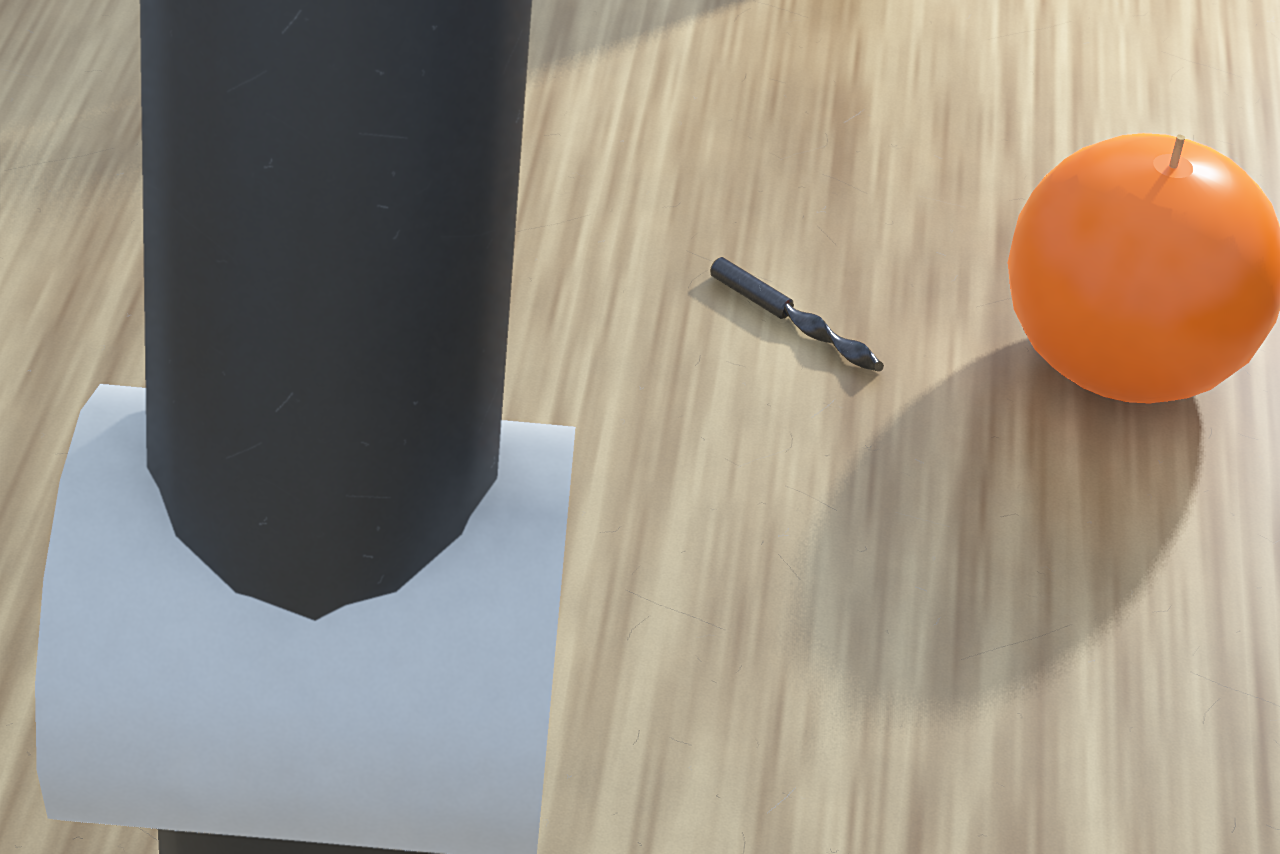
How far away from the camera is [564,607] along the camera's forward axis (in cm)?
73.9

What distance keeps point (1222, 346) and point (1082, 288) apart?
1.75 inches

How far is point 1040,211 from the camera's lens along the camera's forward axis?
0.798 metres

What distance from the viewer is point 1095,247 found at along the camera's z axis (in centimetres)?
77.9

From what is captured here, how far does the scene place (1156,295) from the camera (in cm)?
77.4

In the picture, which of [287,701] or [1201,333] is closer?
[287,701]

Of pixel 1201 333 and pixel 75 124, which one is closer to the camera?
pixel 1201 333

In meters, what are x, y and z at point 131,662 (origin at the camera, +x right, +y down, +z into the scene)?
(-0.084, 0.039, 0.450)

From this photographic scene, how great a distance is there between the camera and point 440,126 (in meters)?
0.407

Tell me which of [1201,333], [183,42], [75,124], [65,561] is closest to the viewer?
[183,42]

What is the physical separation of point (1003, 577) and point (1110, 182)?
0.120m

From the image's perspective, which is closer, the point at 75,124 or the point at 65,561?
the point at 65,561

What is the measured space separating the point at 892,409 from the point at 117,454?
388mm

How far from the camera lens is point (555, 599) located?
453mm

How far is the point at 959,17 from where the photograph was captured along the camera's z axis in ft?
3.217

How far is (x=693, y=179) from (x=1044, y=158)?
0.122 meters

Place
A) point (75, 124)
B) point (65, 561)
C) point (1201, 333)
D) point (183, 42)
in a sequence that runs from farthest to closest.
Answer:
point (75, 124)
point (1201, 333)
point (65, 561)
point (183, 42)

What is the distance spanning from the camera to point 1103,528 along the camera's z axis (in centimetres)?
78.1

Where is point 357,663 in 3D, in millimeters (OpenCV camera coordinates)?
(-47, 39, 451)

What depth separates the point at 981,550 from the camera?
0.770 m

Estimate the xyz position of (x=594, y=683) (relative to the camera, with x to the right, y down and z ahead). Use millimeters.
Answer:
(-12, 68, 719)

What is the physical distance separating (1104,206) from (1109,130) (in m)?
0.160
